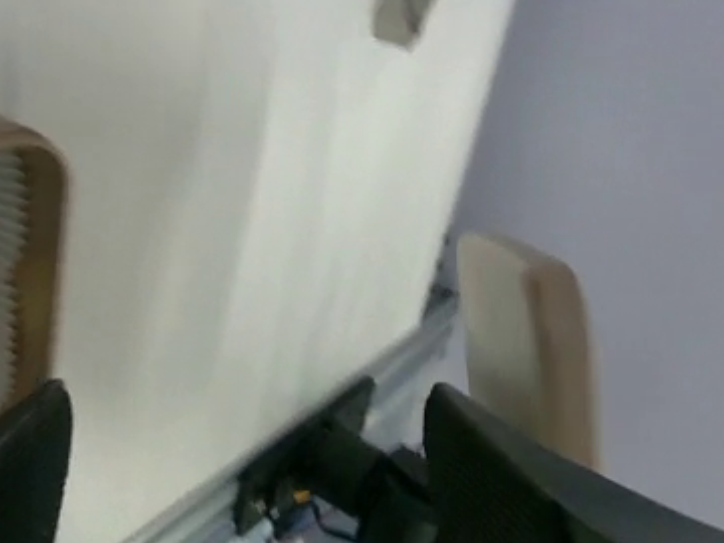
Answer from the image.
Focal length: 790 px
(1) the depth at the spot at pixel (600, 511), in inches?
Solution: 3.5 inches
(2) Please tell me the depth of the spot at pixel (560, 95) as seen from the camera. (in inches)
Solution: 31.9 inches
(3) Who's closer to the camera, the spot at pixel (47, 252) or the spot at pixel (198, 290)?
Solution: The spot at pixel (47, 252)
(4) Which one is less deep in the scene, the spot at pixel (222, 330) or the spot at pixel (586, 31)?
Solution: The spot at pixel (222, 330)
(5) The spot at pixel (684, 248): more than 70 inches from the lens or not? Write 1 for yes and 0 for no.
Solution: 0
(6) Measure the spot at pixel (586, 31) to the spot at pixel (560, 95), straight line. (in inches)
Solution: 2.5 inches
